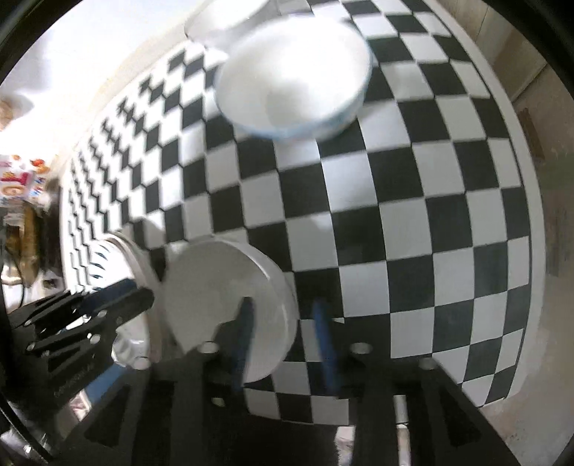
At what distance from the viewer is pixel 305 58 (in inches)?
7.26

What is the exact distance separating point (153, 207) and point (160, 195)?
0.065 feet

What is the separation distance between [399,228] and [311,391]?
0.174 m

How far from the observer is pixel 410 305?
16.0 cm

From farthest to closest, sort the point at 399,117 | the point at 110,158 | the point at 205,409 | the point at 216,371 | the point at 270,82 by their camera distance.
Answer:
the point at 110,158, the point at 270,82, the point at 399,117, the point at 216,371, the point at 205,409

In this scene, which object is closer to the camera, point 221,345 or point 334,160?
point 221,345

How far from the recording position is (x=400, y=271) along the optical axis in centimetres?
16.4

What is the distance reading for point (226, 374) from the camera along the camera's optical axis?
6.7 centimetres

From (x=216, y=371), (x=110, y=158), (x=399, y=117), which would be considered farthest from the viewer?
(x=110, y=158)

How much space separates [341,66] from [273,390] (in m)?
0.335

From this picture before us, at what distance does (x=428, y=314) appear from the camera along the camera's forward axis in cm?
15.4

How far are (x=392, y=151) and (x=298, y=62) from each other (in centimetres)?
13.2

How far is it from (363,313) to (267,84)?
23.4cm

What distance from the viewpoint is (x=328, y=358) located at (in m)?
0.075

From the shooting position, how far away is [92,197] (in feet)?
1.118

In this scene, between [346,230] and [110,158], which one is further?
[110,158]

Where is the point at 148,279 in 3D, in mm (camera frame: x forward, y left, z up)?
(211, 149, -48)

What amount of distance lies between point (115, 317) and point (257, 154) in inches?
7.38

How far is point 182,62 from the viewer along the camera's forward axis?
25.1cm

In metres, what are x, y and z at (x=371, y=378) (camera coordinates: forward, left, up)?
(0.059, -0.027, -0.045)

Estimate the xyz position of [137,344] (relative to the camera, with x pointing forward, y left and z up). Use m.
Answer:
(0.254, 0.220, -0.160)

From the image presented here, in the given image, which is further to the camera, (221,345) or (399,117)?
(399,117)

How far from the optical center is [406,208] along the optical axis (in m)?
0.162
